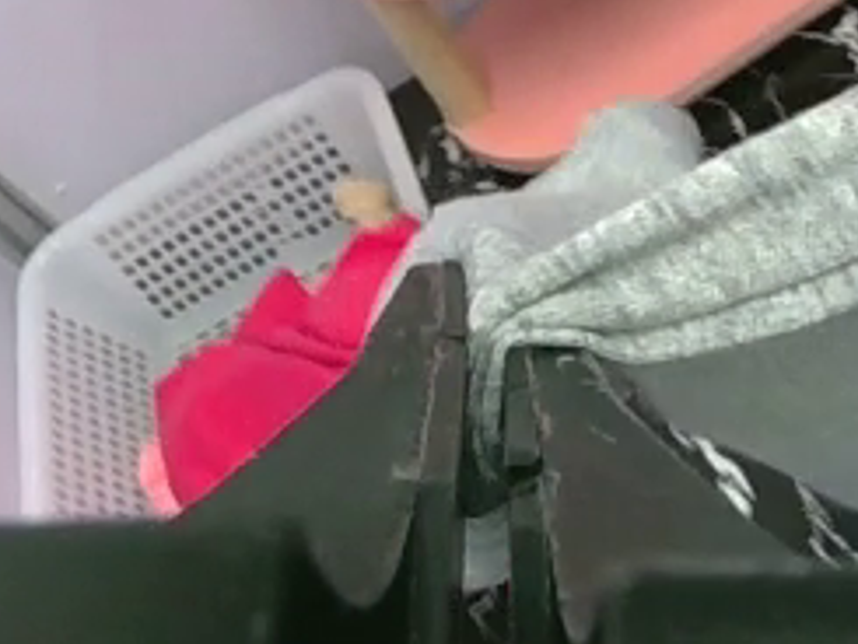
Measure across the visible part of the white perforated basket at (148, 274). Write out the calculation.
Actual size ~ 29.9 cm
Edge pixels: (23, 458), (369, 76)
Size in the image = sqrt((369 - 23)**2 + (458 - 76)**2) = 515 px
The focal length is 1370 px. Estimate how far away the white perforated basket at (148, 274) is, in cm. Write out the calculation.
Distance from the camera = focal length * actual size / size in the image = 1370 * 29.9 / 515 = 79.5 cm
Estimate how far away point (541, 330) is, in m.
0.120
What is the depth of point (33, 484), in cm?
74.4
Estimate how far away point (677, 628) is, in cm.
3.4
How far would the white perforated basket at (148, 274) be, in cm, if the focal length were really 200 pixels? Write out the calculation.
Distance from the camera = focal length * actual size / size in the image = 200 * 29.9 / 515 = 11.6 cm
